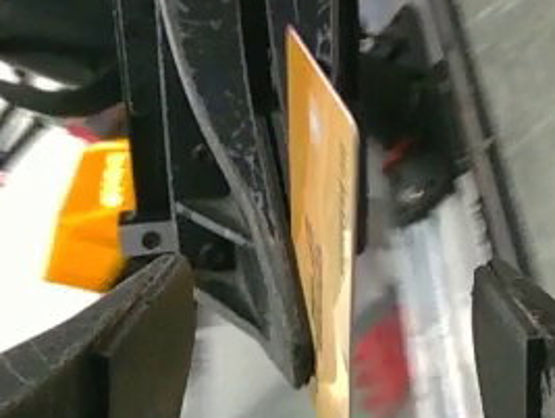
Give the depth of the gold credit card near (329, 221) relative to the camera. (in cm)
It's about 15.2 centimeters away.
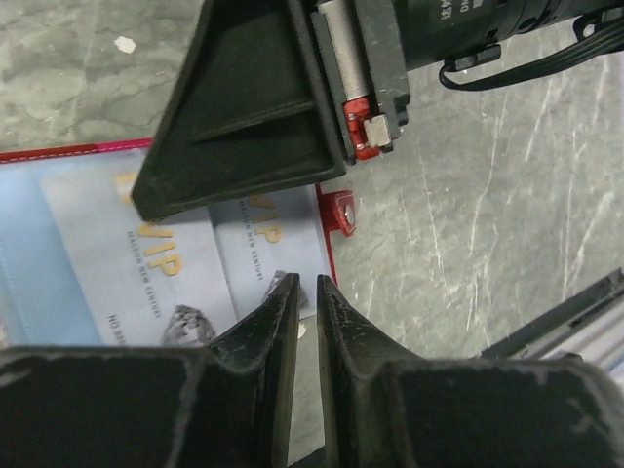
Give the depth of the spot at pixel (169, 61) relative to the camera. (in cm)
It's about 17.0 centimeters away.
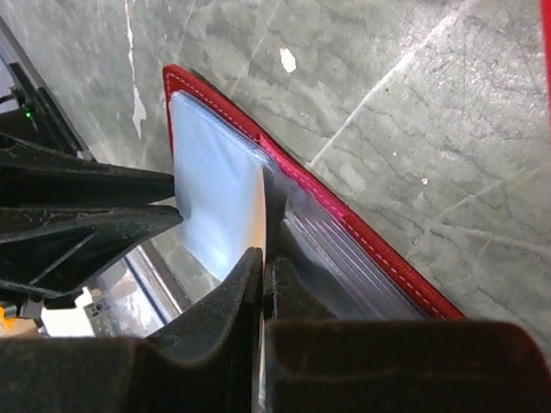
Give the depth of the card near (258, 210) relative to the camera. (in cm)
It's about 16.9 centimeters away.
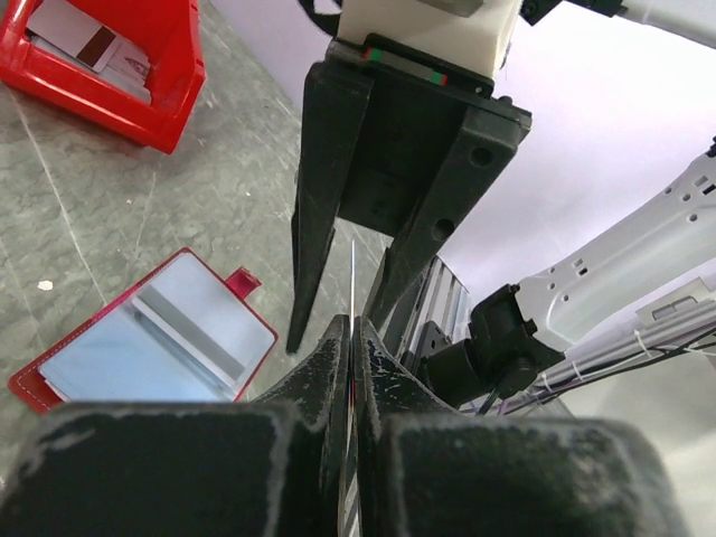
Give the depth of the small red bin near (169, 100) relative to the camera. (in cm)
It's about 35.8 centimeters away.
